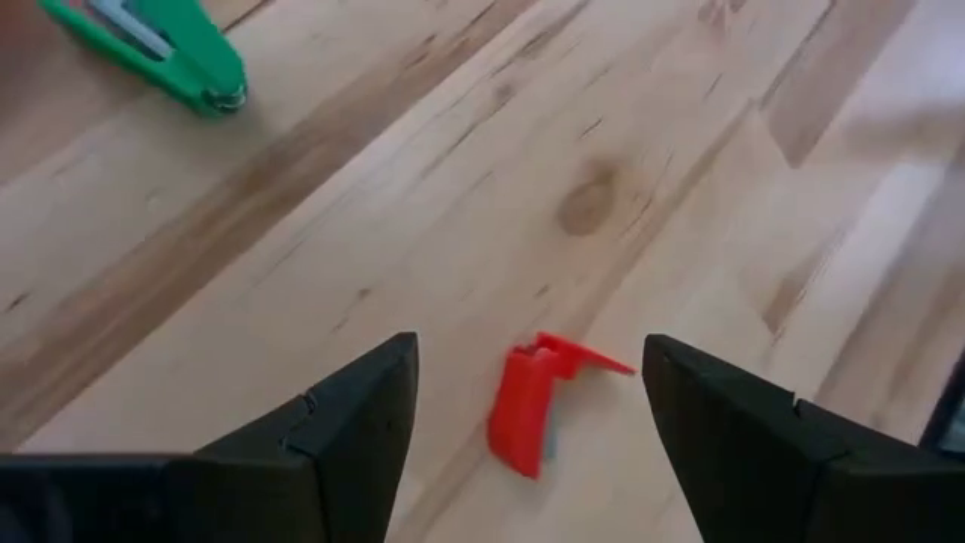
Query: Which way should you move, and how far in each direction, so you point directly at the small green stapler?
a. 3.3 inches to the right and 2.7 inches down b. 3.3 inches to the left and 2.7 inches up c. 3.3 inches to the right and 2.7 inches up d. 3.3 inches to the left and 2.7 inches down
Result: b
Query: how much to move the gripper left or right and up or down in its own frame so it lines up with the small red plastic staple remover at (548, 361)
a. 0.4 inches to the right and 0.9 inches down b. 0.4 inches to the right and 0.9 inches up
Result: a
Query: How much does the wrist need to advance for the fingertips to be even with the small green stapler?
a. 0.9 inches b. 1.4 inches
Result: a
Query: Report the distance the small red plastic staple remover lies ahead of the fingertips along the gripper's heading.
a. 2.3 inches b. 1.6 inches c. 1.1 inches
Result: b
